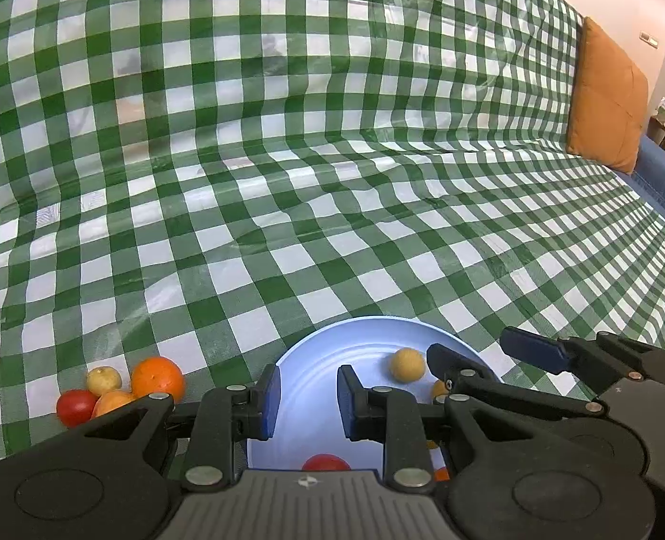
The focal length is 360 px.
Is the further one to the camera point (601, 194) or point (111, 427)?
point (601, 194)

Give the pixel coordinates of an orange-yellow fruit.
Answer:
(113, 401)

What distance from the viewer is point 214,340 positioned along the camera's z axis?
255 mm

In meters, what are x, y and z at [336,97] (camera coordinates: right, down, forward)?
(0.008, -0.245, 0.459)

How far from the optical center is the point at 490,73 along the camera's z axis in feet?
1.808

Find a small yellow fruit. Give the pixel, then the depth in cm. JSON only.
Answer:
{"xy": [104, 380], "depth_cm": 19.7}

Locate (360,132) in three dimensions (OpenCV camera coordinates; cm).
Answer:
(4.5, -21.2, 51.5)

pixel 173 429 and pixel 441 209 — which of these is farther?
pixel 441 209

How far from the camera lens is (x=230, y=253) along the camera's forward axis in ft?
1.033

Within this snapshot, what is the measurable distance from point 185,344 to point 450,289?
0.250 meters

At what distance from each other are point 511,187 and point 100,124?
605 millimetres

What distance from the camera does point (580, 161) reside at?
2.363 feet

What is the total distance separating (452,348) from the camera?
265mm

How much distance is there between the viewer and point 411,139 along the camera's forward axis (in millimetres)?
551

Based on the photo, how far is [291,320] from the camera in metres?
0.278

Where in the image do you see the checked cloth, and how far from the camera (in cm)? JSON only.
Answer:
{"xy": [272, 183], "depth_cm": 39.0}

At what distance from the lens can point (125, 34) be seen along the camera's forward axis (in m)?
0.269

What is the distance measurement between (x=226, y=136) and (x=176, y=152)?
0.068 m

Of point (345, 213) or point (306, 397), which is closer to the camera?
point (306, 397)

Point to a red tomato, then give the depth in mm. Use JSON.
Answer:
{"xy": [325, 462], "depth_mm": 187}

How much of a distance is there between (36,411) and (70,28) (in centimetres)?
36.9

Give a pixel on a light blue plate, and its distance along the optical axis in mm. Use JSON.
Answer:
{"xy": [320, 374], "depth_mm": 246}

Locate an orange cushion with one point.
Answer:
(606,98)
